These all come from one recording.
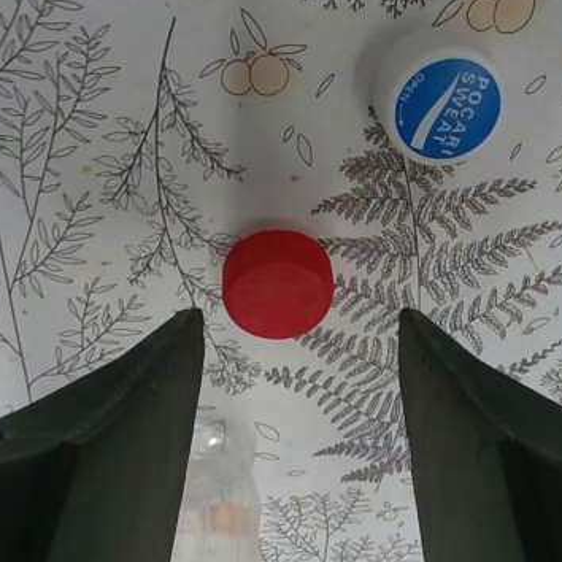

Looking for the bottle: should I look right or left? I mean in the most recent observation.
Right.
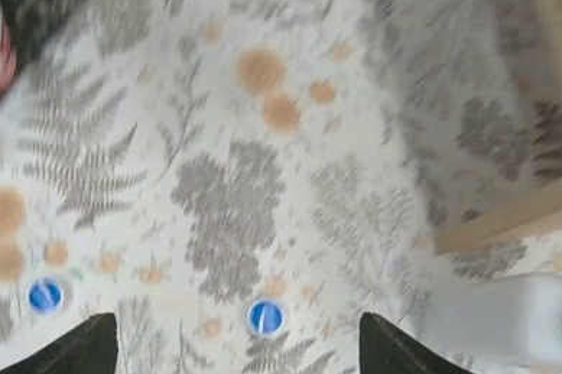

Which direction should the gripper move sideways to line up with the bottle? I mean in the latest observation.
Right.
